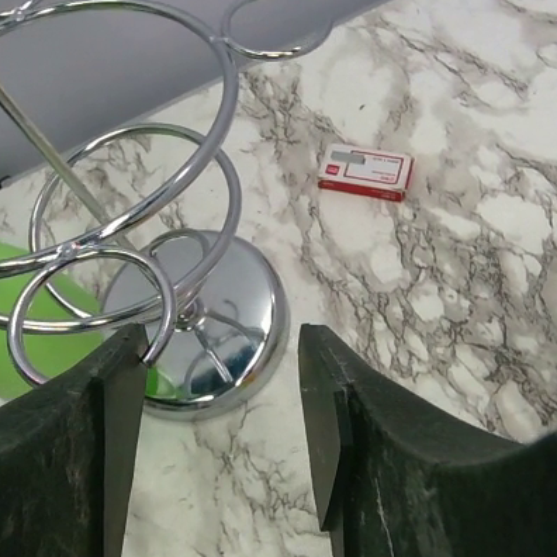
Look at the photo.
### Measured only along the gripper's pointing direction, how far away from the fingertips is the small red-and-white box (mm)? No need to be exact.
254 mm.

